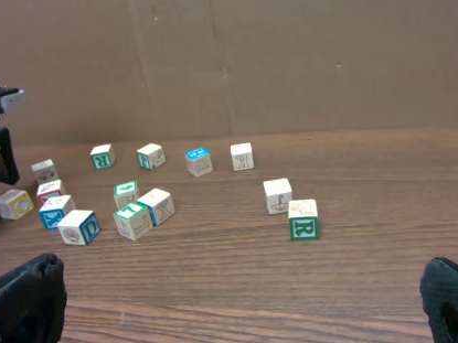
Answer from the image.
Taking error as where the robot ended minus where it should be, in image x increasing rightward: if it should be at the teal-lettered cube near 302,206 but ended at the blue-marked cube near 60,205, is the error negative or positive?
negative
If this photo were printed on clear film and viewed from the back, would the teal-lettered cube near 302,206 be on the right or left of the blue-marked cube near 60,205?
left
